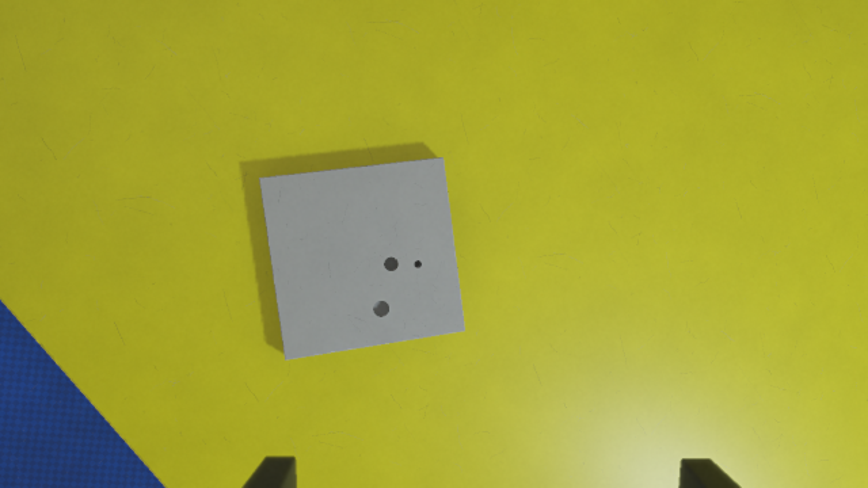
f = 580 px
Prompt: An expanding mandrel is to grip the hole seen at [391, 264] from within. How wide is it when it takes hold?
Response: Roughly 8 millimetres

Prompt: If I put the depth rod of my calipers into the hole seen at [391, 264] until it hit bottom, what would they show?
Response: Roughly 8 millimetres

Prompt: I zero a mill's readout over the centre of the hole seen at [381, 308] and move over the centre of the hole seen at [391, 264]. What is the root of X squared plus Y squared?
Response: Roughly 25 millimetres

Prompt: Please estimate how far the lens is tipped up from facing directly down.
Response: Roughly 10 deg

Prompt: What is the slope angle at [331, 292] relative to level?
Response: Roughly 0 deg

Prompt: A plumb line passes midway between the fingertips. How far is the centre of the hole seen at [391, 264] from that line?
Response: Roughly 33 millimetres

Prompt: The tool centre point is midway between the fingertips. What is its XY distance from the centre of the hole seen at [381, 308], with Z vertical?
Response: Roughly 11 millimetres

